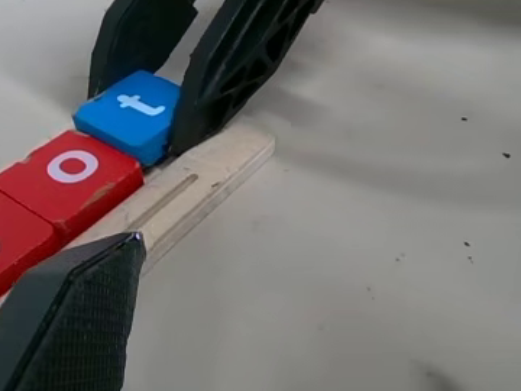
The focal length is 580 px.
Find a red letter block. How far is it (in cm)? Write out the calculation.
Pixel: (71, 180)
Edge pixels: (31, 211), (110, 148)
Size in the image = sqrt((110 - 31)^2 + (211 - 148)^2) = 101 px
True size ≈ 3.0 cm
Distance from the camera = focal length * true size / size in the image = 580 * 3.0 / 101 = 17.2 cm
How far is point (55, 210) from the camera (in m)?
0.152
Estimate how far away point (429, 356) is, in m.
0.132
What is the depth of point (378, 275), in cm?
14.9
